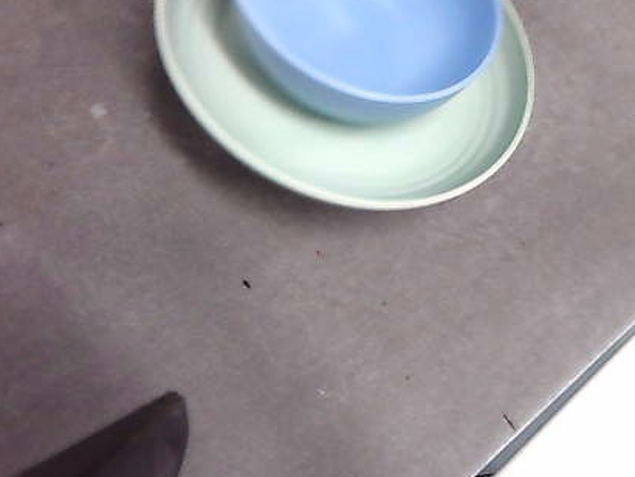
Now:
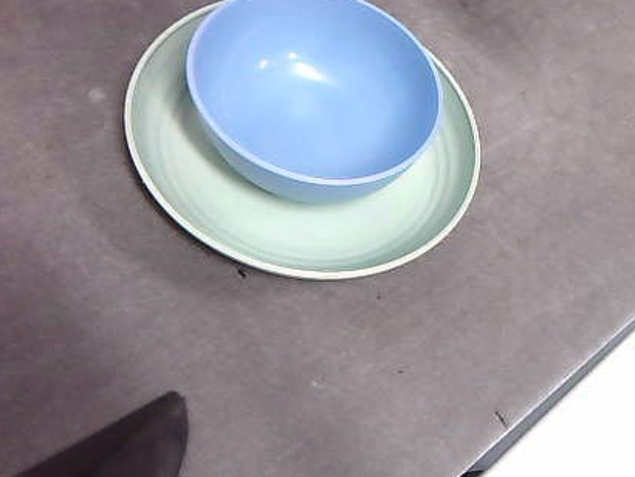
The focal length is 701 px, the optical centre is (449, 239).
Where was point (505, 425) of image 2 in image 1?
[514, 427]
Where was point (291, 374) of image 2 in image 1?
[299, 382]
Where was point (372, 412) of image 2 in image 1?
[380, 419]
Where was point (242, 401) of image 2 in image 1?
[250, 412]
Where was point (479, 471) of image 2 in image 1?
[489, 474]
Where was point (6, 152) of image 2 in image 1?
[11, 170]
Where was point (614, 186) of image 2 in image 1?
[616, 186]
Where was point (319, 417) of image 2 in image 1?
[328, 425]
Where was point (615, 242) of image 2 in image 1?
[619, 241]
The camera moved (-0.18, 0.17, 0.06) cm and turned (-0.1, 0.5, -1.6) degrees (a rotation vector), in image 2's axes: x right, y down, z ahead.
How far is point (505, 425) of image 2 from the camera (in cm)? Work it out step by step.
Same point in image 1: (514, 427)
Lens distortion: small
With the camera's turn undone = (514, 427) rotated by (0.1, -0.5, 1.6) degrees = (503, 427)
Parallax in x = 503 - 505 = -2 px, too small to triangulate
Estimated depth ≈ 37.8 cm
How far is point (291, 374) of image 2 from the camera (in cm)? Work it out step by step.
Same point in image 1: (299, 382)
Lens distortion: small
With the camera's turn undone = (299, 382) rotated by (0.1, -0.5, 1.6) degrees = (289, 377)
Parallax in y = 377 - 374 = 3 px, too small to triangulate
Estimated depth ≈ 35.6 cm
